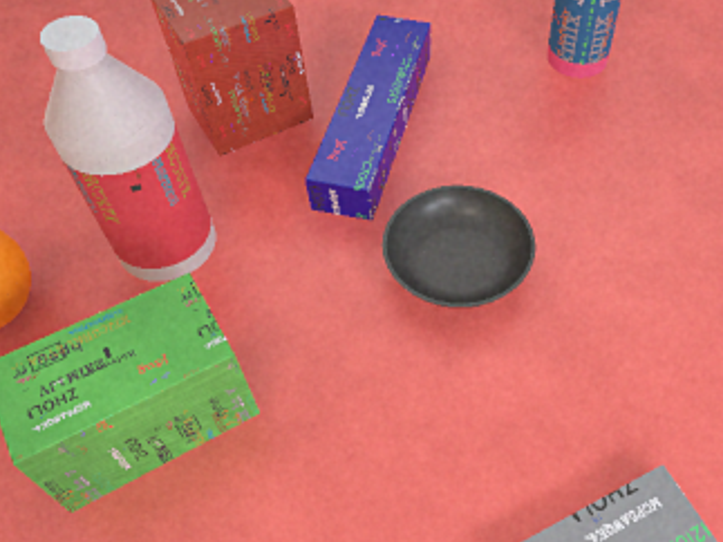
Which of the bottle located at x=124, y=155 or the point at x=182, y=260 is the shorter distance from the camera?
bottle located at x=124, y=155

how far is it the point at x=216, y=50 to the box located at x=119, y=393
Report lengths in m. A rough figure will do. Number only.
0.26

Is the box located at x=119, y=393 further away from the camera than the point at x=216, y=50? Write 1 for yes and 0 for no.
0

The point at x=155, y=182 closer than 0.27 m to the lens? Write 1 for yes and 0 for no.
0

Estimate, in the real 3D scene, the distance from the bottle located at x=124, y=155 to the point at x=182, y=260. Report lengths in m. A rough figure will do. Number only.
0.11

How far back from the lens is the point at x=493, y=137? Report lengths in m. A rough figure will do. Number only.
0.63

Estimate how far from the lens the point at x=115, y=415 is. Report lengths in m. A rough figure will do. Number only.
0.43

